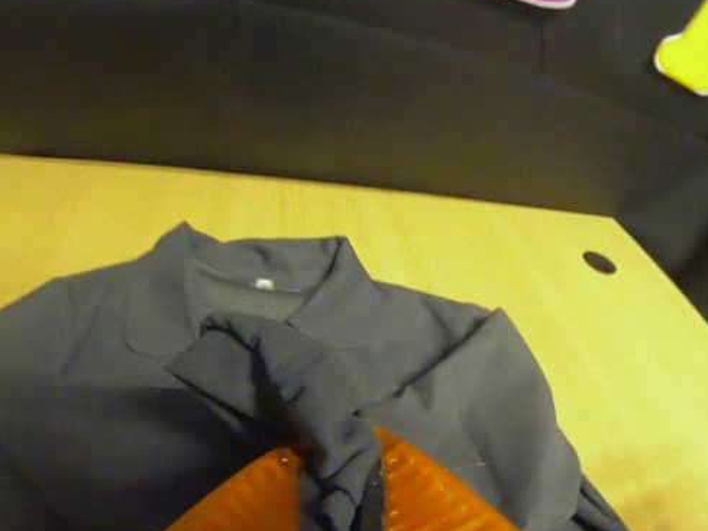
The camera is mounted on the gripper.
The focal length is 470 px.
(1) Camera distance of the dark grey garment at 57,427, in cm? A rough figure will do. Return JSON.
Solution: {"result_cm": 24}
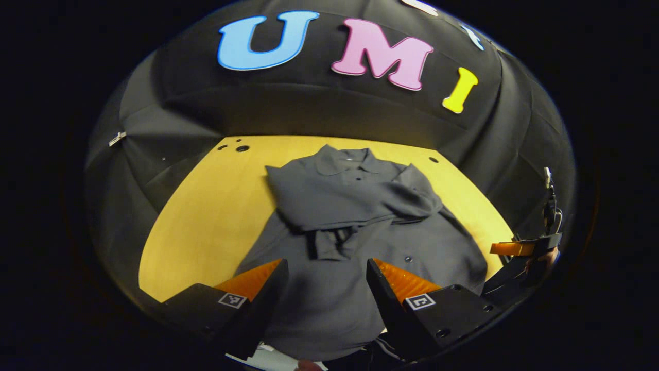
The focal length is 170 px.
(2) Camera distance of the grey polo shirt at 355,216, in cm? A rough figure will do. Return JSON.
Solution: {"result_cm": 29}
